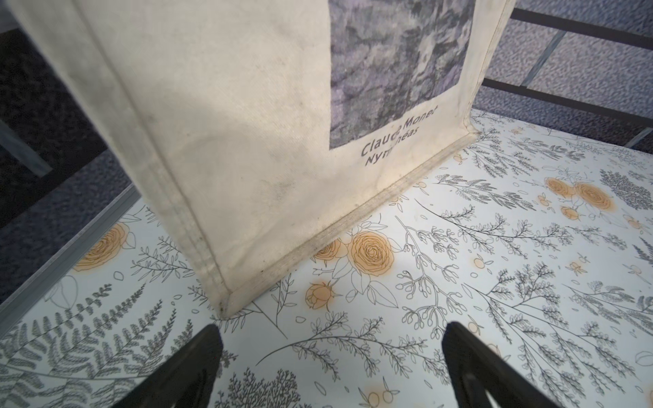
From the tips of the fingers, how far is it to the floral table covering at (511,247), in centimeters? 20.9 cm
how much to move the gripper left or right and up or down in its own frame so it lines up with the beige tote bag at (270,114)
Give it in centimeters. 2.7 cm left; 7.4 cm up
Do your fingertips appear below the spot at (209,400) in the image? no
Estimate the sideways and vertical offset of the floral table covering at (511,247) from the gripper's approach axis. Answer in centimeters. 17.1 cm right; 4.5 cm down
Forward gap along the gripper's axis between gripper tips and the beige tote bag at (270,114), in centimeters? 5.0 cm
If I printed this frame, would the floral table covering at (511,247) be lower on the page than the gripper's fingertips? no
